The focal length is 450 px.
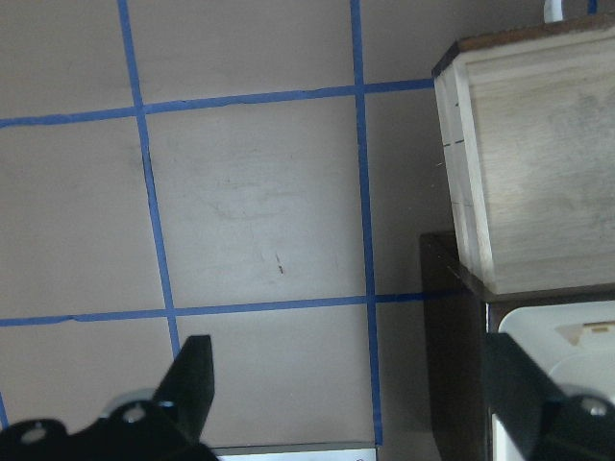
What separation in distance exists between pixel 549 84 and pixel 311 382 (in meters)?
0.41

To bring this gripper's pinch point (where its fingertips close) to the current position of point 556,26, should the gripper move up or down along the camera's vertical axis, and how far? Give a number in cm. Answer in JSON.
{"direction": "up", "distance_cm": 17.4}

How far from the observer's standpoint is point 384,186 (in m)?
0.50

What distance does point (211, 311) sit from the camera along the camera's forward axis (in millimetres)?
538

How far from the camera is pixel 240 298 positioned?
0.53 m

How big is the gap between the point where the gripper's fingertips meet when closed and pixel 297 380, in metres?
0.42

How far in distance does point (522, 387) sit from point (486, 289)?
0.734 feet

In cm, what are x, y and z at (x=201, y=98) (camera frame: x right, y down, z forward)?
(-12.3, -14.2, 48.6)

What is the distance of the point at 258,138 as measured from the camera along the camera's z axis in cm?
49.3

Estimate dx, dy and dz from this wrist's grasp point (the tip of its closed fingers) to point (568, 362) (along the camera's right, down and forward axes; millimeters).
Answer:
(122, 32, 77)

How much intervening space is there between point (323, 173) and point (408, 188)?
0.316ft

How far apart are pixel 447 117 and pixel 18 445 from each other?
35.0cm

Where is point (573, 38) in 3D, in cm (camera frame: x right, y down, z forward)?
(17.7, -13.1, 30.7)

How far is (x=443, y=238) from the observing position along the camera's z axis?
486 millimetres

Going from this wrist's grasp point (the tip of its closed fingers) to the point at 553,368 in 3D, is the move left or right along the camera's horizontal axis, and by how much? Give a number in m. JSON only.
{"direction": "right", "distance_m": 0.115}

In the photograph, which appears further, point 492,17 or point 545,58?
point 492,17

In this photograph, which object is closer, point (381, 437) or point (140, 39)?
point (140, 39)

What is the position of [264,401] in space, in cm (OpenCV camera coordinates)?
(-6.3, 21.5, 56.0)

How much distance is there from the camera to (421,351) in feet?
1.77

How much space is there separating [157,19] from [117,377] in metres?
0.42

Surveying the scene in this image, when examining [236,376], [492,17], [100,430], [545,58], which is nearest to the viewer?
[100,430]

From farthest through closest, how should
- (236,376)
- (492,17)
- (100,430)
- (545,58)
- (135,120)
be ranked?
(236,376)
(135,120)
(492,17)
(545,58)
(100,430)

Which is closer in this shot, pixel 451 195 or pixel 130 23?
pixel 451 195

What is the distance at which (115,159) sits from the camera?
503mm

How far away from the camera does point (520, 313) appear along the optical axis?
0.29 meters

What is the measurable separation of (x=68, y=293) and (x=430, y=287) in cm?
42.2

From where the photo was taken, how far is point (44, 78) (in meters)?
0.49
